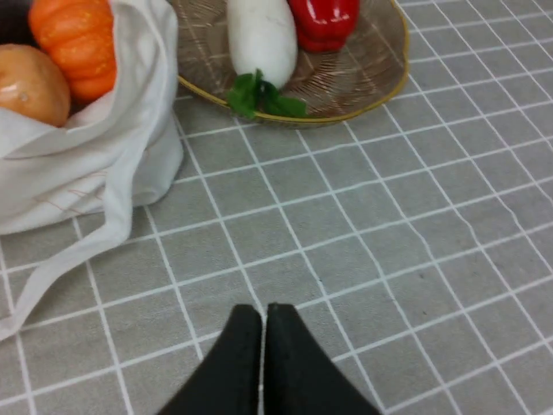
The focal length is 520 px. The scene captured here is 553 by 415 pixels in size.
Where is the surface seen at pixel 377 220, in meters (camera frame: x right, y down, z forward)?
(0.076, 0.010, 0.395)

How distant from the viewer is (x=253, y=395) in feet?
0.275

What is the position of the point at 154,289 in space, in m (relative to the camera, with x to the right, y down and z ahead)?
(-0.075, 0.051, 0.319)

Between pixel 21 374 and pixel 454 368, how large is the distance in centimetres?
26.2

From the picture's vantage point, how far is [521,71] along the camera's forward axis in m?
0.555

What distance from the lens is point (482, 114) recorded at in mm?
498

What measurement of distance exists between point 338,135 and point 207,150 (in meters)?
0.113

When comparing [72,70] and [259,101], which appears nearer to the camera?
[72,70]

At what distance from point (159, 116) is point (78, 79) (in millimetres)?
55

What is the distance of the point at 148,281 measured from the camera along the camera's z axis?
0.320 metres

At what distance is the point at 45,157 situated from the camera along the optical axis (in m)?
0.302

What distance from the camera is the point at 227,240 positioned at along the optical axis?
1.153 feet

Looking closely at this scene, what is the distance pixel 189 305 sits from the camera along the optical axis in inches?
12.54

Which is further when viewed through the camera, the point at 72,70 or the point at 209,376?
the point at 72,70

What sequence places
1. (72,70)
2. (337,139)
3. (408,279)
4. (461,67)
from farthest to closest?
(461,67)
(337,139)
(408,279)
(72,70)

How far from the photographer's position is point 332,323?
0.337m

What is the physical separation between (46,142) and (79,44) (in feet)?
0.243

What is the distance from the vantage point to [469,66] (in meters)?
0.537

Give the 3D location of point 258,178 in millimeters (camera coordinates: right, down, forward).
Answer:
(-13, -22, 388)

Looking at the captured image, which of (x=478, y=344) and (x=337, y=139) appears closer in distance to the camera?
(x=478, y=344)

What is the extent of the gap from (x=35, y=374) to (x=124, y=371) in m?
0.046

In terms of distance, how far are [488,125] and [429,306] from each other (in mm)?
212

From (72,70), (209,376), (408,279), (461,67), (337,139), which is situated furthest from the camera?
(461,67)
